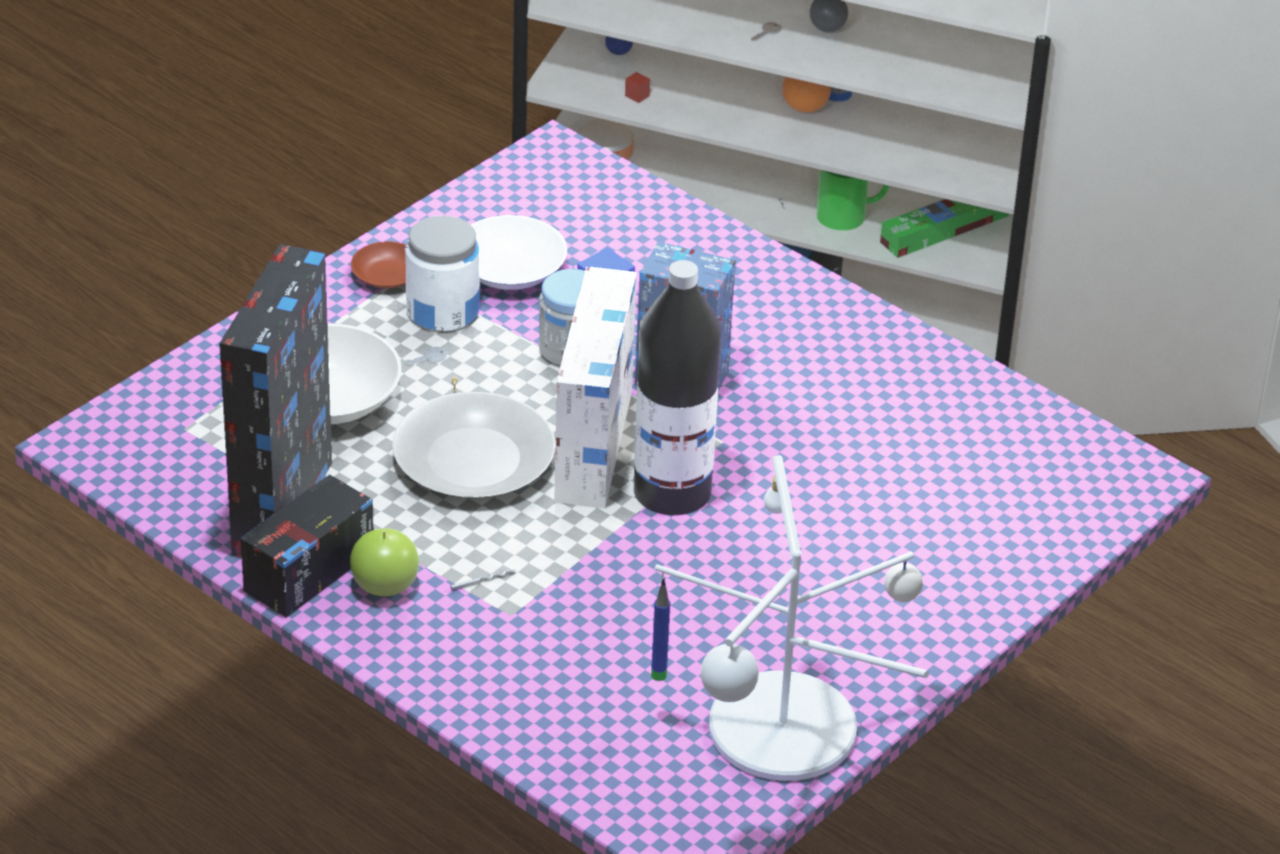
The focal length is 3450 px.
Operator: Depth estimate for the box at column 305, row 545, please.
Robot: around 3.66 m
Operator: What is the distance between the ball at column 903, row 583 and the box at column 305, row 545, measured point to point?
Robot: around 0.64 m
Operator: How much distance separates the camera from the spot at pixel column 558, row 480?
Robot: around 3.82 m
